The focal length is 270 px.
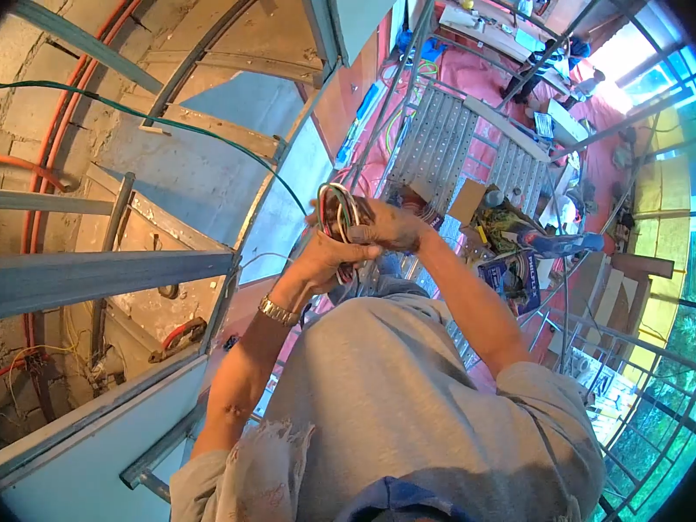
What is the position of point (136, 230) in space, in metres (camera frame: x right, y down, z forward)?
(-0.595, -0.086, 0.575)

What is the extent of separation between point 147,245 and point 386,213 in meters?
0.624

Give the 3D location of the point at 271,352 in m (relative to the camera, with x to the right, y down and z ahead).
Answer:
(-0.117, 0.141, 0.383)

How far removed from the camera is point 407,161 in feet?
4.912

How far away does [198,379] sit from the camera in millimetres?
556

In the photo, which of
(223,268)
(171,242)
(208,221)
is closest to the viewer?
(223,268)

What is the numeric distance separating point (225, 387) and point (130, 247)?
554mm

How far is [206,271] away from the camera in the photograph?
1.460ft

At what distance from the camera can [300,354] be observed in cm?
36.5

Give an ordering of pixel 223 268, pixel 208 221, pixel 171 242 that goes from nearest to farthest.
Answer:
pixel 223 268, pixel 171 242, pixel 208 221

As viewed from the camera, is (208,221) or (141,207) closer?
(141,207)

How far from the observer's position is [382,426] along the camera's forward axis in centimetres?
21.2

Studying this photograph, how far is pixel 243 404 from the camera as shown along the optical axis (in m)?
0.357

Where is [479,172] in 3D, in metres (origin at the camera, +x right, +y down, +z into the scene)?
(2.351, -1.565, 4.162)

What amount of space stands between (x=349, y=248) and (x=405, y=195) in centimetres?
117.7

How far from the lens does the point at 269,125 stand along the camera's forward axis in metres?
1.577

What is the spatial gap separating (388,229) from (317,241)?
10.2cm

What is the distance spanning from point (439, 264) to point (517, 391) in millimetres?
222

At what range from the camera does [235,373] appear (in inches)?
13.87

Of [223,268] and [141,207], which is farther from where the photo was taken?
[141,207]

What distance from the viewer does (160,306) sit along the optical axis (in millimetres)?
571

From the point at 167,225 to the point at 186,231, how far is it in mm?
74
